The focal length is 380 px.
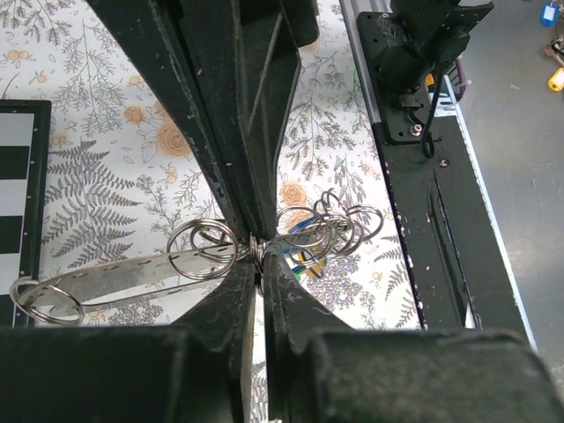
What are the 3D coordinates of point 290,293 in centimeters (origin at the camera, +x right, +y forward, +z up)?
(0.2, 9.9, -2.1)

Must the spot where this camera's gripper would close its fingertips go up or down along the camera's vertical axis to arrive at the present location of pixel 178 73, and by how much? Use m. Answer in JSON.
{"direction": "up", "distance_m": 0.058}

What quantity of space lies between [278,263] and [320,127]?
0.355 meters

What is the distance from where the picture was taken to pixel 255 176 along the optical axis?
0.118 metres

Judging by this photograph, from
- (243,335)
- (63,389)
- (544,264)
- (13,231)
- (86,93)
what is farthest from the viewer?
(544,264)

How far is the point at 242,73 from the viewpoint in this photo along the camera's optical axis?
0.116 meters

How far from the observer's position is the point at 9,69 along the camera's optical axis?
399mm

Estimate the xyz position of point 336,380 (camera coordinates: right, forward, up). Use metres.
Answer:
(0.004, 0.031, -0.014)

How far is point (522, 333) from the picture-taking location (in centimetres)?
42.4

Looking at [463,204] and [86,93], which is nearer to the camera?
[86,93]

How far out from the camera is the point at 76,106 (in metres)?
0.402

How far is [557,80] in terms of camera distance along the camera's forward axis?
1.842 ft

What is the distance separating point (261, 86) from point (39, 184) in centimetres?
31.6

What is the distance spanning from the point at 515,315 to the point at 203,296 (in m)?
0.347

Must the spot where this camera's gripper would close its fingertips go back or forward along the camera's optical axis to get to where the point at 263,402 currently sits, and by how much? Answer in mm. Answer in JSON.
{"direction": "forward", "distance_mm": 199}

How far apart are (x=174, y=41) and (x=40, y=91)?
38.8cm

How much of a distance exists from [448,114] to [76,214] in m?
0.462

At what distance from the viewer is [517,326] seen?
42.7cm

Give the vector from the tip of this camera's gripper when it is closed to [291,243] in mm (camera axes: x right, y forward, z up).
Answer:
(16, 231, -12)

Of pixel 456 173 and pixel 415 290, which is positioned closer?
pixel 415 290

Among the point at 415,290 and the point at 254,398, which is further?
the point at 415,290

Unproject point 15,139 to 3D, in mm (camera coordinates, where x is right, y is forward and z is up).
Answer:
(-259, 357, 70)

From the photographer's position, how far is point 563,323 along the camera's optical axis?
1.445 ft

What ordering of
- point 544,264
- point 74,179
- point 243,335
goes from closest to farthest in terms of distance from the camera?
point 243,335
point 74,179
point 544,264

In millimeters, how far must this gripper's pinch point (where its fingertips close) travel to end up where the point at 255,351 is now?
241

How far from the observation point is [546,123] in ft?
1.763

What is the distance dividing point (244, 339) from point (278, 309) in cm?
1.7
